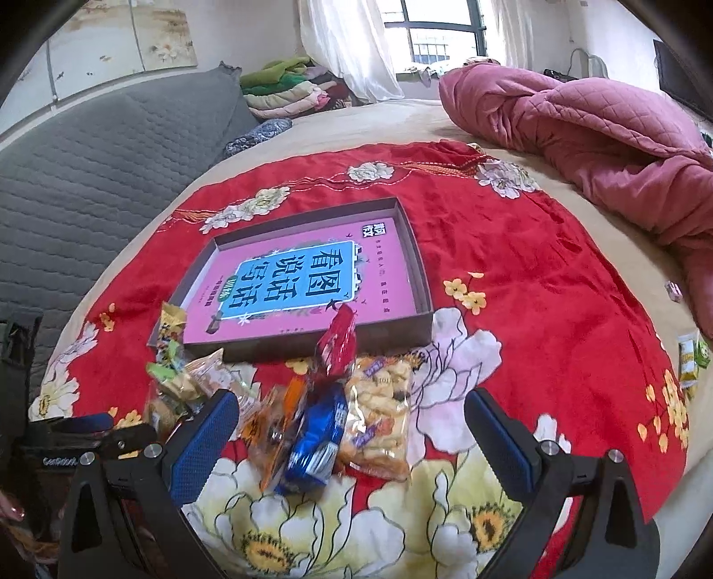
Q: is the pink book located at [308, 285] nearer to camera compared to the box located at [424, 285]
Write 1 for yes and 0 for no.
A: 0
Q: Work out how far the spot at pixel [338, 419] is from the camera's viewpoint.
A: Roughly 14.4 cm from the viewpoint.
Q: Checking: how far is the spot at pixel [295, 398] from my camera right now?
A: Roughly 14.8 cm.
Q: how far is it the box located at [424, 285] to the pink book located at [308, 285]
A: The distance is about 13.0 cm.
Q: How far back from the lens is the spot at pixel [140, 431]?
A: Close to 13.9 cm.
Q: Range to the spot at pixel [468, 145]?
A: About 44.2 cm.
